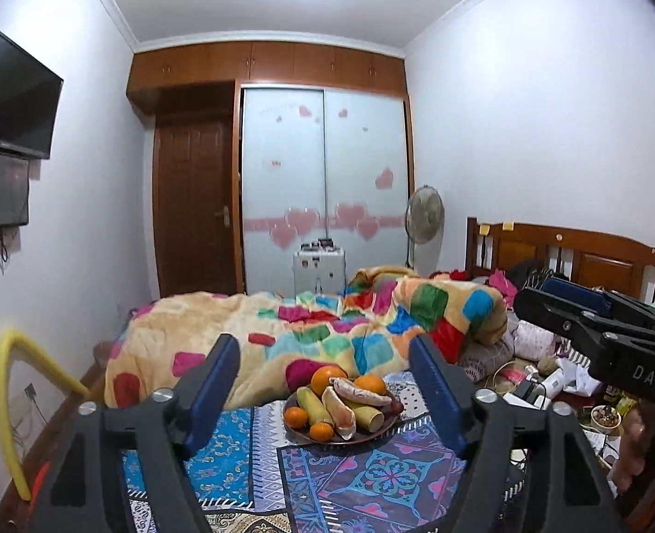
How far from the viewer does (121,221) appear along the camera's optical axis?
1.905 m

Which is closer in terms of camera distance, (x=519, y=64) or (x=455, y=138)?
(x=519, y=64)

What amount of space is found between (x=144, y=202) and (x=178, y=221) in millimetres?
432

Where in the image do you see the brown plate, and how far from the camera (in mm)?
[365,437], 366 mm

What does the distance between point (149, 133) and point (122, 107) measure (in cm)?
66.5

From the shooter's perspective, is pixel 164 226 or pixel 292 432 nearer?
pixel 292 432

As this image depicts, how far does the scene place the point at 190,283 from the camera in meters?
2.664

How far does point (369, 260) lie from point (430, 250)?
52.5 cm

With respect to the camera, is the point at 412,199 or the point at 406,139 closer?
the point at 412,199

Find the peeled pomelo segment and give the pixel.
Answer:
[339, 408]

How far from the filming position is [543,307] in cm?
12.1

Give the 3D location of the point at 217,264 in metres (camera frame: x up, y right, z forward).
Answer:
(0.015, -1.097, 2.695)

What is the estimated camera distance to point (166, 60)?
5.451ft

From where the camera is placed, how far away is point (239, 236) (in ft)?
6.921

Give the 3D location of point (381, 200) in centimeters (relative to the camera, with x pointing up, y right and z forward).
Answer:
(56.4, 46.4, 236.8)

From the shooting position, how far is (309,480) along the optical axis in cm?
29.8

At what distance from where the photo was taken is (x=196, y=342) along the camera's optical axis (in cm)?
73.7

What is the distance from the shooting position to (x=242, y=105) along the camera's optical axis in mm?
1965

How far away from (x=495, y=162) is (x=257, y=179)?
5.637ft
